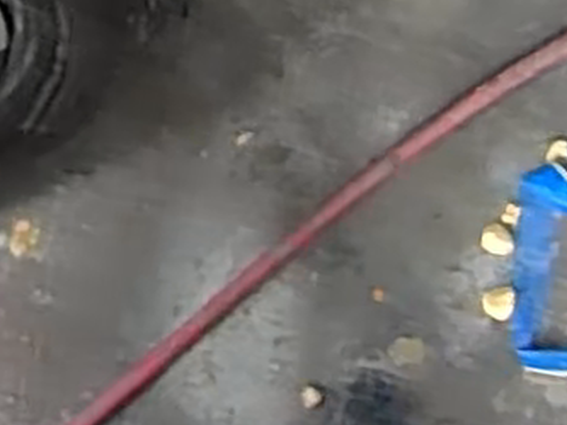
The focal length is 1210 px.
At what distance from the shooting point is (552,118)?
0.874 metres

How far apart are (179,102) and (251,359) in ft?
0.653

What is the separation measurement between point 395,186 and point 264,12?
17.1 cm

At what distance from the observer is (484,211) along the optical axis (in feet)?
2.828

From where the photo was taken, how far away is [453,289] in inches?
33.66

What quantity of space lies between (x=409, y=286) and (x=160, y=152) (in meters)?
0.209

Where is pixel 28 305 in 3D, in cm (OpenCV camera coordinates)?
(-18.3, 6.6, 88.6)

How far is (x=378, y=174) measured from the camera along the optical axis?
2.862ft

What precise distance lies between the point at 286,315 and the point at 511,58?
0.251 m

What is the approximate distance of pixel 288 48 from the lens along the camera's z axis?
91.0 cm

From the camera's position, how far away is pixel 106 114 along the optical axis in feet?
2.967

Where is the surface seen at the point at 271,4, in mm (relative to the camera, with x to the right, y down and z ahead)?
(-9, -159, 920)

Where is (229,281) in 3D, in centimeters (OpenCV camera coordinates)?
(-3.9, 4.9, 87.2)

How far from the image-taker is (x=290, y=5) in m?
0.919

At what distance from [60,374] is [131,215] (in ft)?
0.407

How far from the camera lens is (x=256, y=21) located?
36.13 inches

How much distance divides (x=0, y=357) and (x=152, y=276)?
0.122 meters

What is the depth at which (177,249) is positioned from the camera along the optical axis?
881 mm
